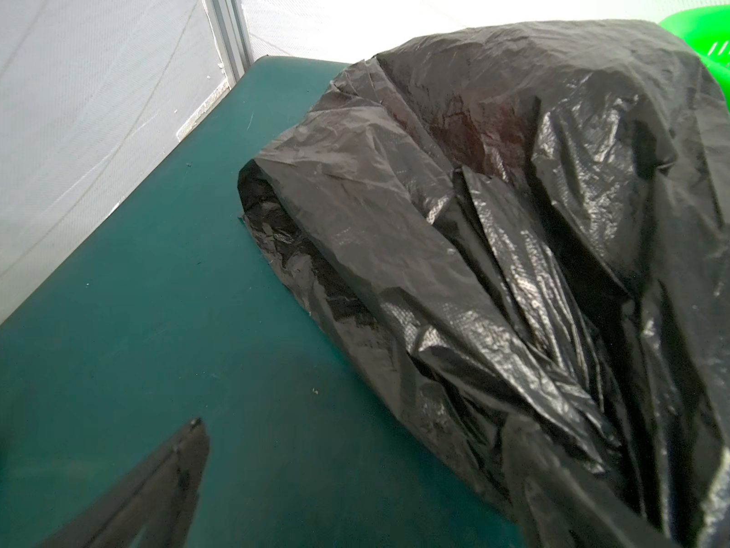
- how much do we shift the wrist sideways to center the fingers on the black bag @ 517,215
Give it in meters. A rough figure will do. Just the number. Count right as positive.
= +0.06
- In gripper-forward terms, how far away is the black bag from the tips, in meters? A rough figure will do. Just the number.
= 0.04
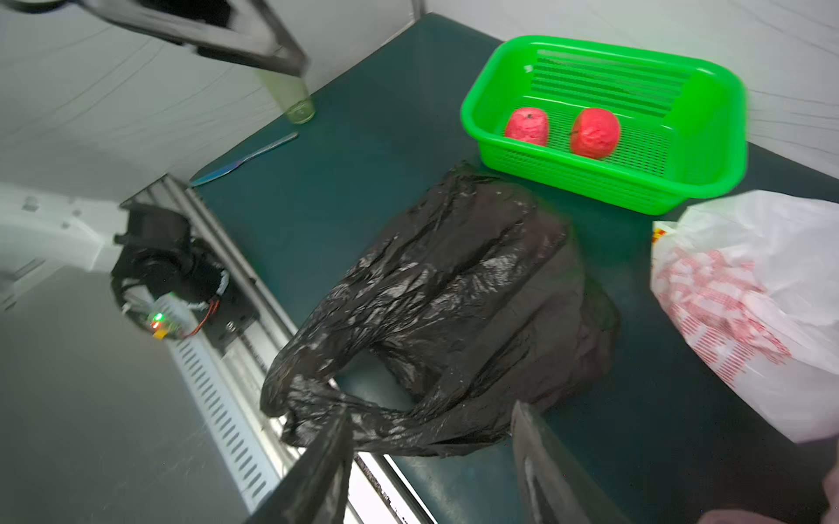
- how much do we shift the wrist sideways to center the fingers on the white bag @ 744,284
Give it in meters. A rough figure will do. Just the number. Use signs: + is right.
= +0.34
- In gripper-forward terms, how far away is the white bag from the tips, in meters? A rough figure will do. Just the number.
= 0.21
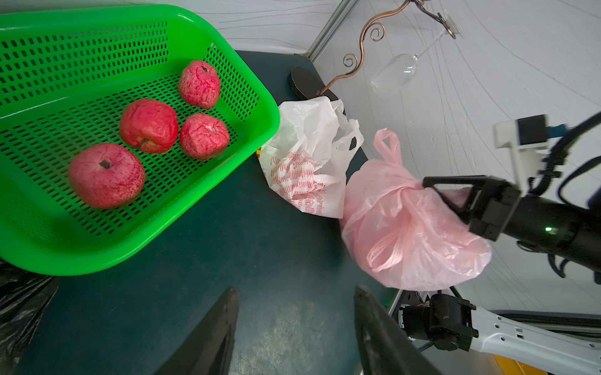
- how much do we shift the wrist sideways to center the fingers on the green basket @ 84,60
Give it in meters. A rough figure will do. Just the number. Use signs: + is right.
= -0.29
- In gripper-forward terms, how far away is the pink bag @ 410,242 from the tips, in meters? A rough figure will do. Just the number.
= 0.18
